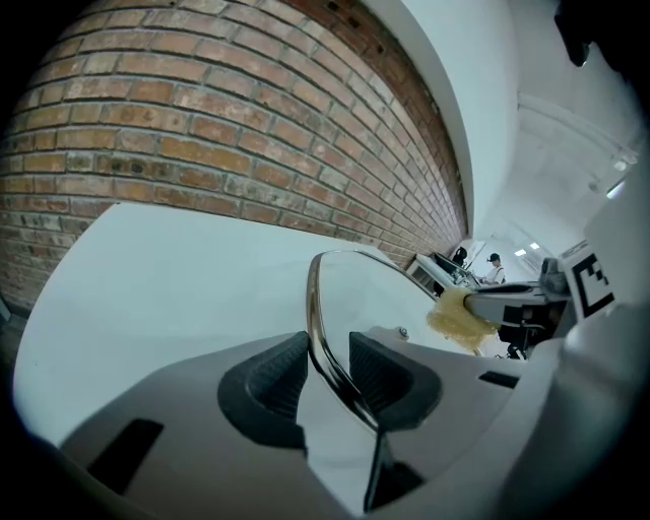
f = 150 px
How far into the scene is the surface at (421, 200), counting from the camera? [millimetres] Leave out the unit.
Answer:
806
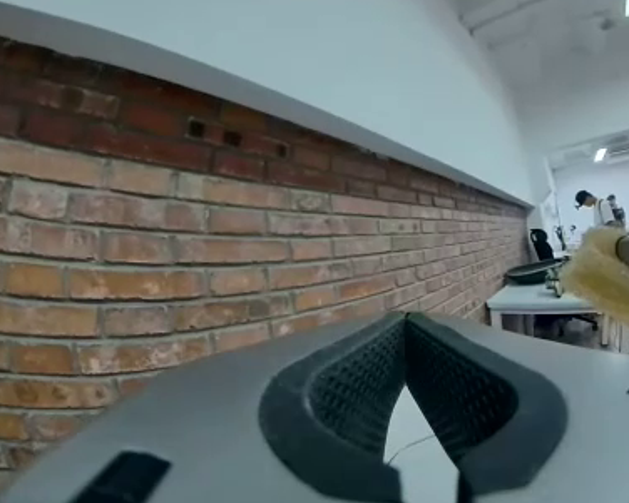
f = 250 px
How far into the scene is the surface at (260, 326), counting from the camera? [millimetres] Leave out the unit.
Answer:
553
